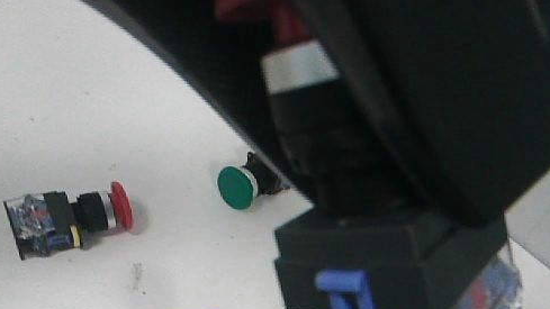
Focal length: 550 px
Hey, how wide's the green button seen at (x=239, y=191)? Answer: 3.7 cm.
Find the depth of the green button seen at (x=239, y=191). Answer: 46.6 cm.
